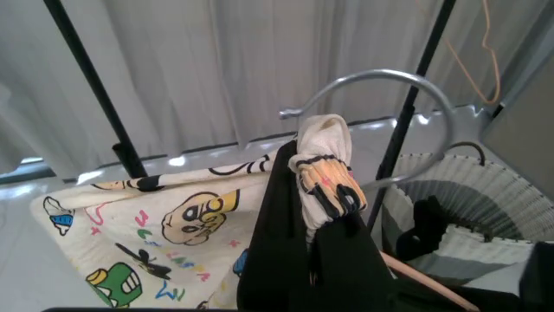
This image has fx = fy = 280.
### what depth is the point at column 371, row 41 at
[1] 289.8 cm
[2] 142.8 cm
[2]

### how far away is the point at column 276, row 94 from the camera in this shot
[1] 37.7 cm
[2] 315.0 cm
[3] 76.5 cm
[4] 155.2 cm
[4]

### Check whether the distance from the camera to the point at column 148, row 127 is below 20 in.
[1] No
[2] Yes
[1]

